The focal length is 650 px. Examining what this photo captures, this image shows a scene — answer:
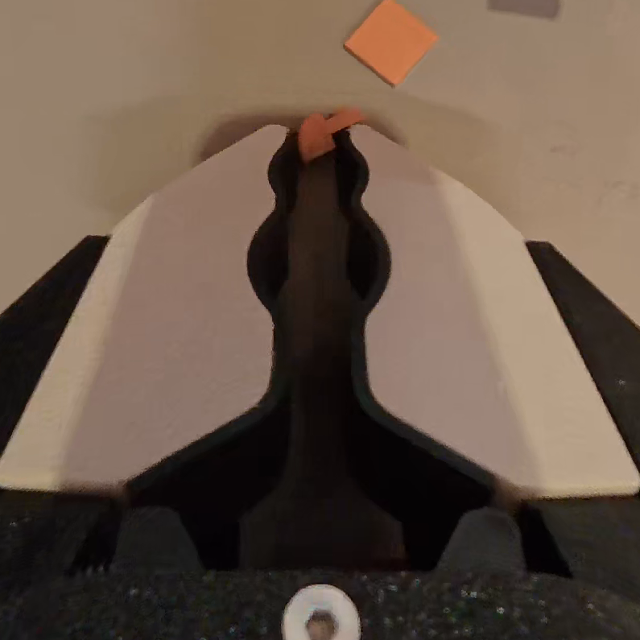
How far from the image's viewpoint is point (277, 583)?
0.192 feet

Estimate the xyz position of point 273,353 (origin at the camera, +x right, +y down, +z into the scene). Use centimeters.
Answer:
(-0.5, 0.3, 8.0)

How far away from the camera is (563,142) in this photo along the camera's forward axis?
14.3 cm

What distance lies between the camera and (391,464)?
76 millimetres

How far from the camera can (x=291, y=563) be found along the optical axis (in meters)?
0.15

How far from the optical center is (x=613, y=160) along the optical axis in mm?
142

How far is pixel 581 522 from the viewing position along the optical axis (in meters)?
0.07

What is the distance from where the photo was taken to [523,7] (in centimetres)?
14.2

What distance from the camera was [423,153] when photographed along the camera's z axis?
14.5 cm

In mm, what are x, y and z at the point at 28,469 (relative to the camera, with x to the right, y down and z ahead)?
(-29, 13, 69)

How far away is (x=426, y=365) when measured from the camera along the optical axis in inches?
3.12
